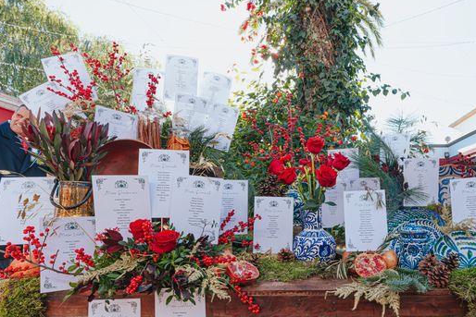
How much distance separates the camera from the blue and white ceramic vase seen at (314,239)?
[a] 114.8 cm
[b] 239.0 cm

[a] 114.8 cm

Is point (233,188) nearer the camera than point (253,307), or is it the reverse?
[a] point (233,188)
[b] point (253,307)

[b] point (253,307)

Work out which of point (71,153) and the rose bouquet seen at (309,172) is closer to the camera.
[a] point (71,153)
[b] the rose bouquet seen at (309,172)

[a] point (71,153)

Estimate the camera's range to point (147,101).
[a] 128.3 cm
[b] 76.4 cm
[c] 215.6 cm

[a] 128.3 cm

